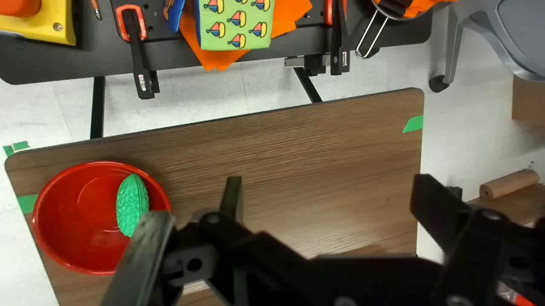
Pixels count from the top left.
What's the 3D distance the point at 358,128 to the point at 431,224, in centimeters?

39.7 cm.

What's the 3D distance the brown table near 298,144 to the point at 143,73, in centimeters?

24.9 cm.

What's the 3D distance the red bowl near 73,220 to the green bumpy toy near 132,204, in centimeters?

8.9 cm.

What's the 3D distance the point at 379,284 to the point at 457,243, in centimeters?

3.0 cm.

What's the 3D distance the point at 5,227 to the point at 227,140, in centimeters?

105.2 cm.

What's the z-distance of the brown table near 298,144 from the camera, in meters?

0.505 m.

